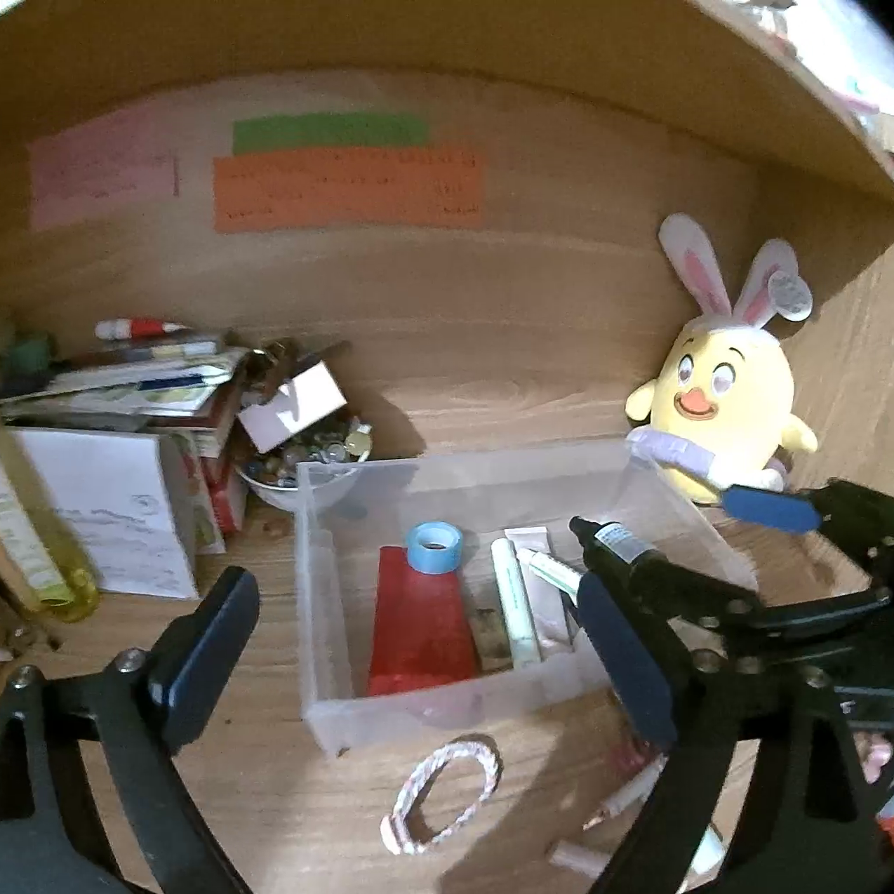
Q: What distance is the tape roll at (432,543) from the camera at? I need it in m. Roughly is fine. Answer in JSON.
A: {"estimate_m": 0.30}
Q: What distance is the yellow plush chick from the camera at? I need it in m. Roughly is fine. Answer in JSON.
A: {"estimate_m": 0.30}
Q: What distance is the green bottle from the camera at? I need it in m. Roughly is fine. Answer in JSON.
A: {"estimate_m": 0.21}
